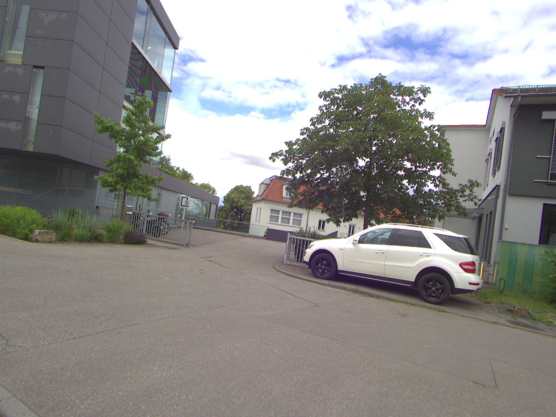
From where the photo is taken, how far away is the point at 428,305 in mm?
7999

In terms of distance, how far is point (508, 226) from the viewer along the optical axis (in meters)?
14.2

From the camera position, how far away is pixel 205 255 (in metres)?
12.6

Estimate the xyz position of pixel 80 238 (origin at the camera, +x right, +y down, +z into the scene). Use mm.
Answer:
(-6414, 943, 11085)

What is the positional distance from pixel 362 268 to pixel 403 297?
4.05ft

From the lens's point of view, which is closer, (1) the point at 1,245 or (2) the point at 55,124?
(1) the point at 1,245

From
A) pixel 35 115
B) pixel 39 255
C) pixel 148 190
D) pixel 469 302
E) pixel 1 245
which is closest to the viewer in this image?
pixel 39 255

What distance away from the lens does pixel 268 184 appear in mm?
42133

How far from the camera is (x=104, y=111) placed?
16.1m

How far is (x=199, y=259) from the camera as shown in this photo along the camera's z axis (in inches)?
443

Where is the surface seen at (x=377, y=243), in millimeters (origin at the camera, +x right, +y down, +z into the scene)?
(2611, 875, 8971)

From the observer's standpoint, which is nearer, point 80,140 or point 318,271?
point 318,271

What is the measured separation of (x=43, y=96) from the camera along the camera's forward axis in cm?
1331

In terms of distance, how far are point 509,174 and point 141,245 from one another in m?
15.1

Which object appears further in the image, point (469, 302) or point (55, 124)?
point (55, 124)

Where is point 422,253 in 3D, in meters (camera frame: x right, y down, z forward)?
(3.55, 1.07, 8.43)

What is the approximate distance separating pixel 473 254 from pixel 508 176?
8.43 m

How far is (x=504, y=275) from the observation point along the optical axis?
38.9ft

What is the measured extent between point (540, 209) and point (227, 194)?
6152cm

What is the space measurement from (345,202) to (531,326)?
645 cm

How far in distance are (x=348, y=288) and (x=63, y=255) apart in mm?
6797

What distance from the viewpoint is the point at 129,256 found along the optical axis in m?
9.22

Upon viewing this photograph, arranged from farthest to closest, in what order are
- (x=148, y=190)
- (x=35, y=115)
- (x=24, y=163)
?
(x=24, y=163) > (x=35, y=115) > (x=148, y=190)
